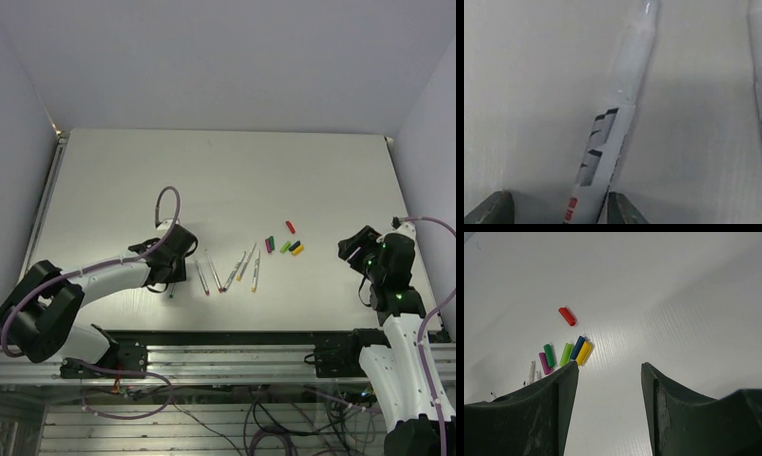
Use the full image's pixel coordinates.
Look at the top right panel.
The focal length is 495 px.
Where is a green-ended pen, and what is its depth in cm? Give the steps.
Location: (586, 203)
Opposite edges: (577, 180), (609, 191)
Apparent size = √((609 − 577)² + (191 − 180)²) = 34 px
Physical size ≈ 1.0 cm
Distance = focal length × physical size / apparent size = 495 × 1.0 / 34 = 14.6 cm
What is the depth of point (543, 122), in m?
0.142
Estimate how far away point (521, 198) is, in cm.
14.9
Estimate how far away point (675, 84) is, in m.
0.140
